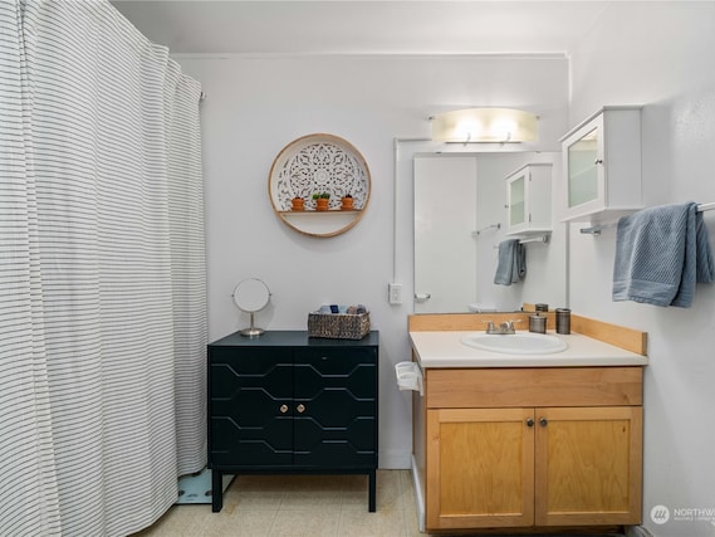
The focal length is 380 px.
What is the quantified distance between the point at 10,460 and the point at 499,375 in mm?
1727

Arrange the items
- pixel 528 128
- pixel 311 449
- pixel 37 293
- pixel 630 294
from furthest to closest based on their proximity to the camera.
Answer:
pixel 528 128, pixel 311 449, pixel 630 294, pixel 37 293

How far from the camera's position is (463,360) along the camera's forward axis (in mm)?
1660

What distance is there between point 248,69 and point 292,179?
73 cm

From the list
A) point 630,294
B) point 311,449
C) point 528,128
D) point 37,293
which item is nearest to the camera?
point 37,293

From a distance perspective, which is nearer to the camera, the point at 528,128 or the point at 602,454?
the point at 602,454

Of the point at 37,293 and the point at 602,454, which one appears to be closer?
the point at 37,293

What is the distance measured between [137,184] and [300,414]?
53.0 inches

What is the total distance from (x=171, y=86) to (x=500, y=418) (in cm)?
230

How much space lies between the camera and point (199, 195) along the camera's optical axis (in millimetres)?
2232

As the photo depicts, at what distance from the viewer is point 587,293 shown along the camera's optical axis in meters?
2.13

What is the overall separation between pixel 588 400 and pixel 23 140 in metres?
2.29

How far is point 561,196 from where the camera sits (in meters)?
2.19

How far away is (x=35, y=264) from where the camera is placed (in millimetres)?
1204

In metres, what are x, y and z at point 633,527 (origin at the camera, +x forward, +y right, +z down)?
(1.75, 1.22, 1.15)

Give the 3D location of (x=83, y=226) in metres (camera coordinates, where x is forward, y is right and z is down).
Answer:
(1.40, -1.03, -0.16)

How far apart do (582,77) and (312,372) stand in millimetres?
2211

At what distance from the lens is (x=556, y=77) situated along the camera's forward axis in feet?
7.80

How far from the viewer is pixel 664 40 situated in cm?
158

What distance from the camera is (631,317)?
69.7 inches

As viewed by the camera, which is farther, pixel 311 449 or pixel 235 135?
pixel 235 135

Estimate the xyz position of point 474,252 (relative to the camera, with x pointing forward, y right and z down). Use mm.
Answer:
(2293, 686, -96)

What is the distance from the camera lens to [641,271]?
4.79 ft
